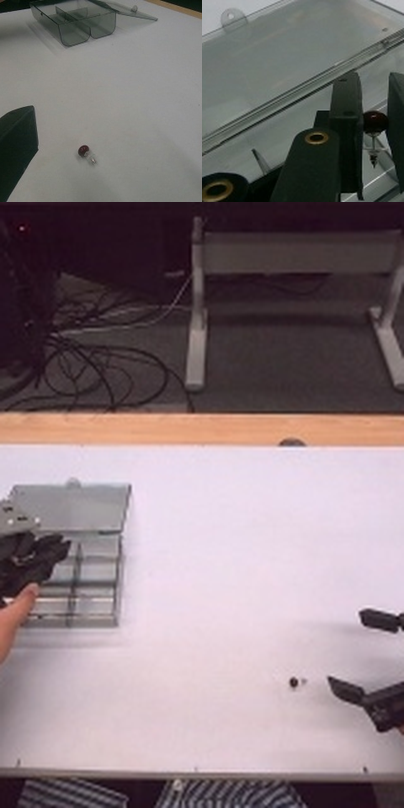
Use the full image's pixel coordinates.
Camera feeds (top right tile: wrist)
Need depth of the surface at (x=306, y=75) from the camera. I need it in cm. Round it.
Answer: 21 cm, roughly.
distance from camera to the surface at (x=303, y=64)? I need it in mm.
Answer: Somewhere near 215 mm.
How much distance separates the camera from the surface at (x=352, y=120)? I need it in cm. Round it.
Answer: Close to 8 cm.
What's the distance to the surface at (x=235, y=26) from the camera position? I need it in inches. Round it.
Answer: Roughly 10 in.
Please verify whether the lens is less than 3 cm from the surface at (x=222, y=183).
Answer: no
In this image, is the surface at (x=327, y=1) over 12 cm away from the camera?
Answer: yes
